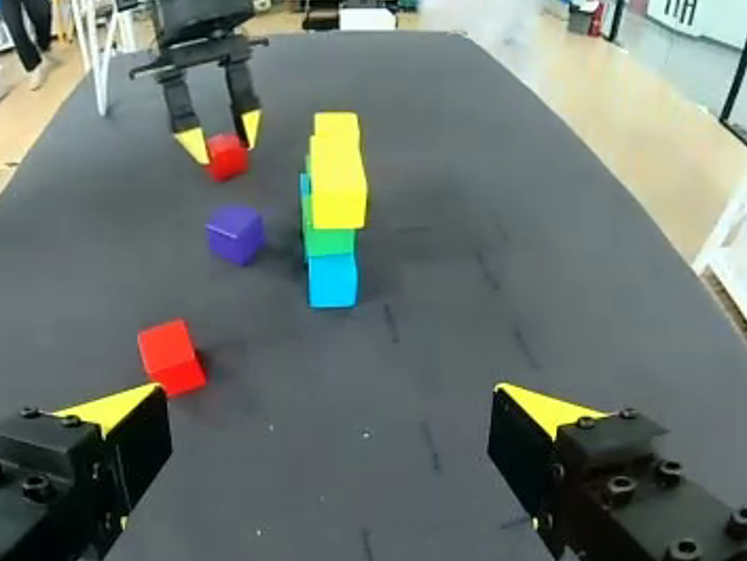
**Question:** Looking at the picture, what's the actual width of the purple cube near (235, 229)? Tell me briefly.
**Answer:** About 0.042 m across.

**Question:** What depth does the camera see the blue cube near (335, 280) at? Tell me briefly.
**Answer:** About 0.288 m from the camera.

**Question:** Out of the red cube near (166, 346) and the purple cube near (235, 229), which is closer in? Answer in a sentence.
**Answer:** The red cube is nearer.

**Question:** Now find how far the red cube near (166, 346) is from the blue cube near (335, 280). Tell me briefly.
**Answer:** Around 0.114 m.

